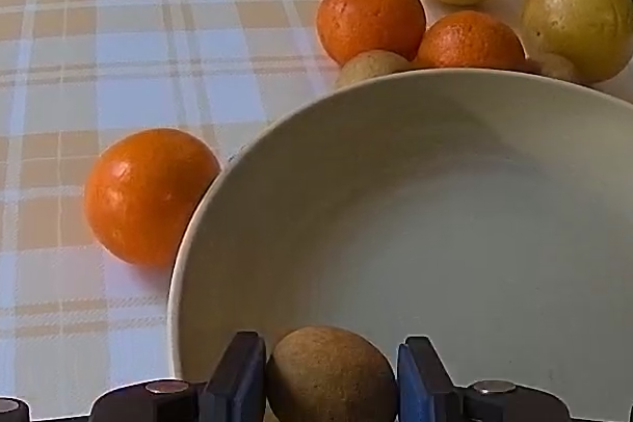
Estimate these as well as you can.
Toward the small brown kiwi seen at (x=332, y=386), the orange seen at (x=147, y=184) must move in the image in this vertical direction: down.
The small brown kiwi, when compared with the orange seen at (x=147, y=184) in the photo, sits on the right.
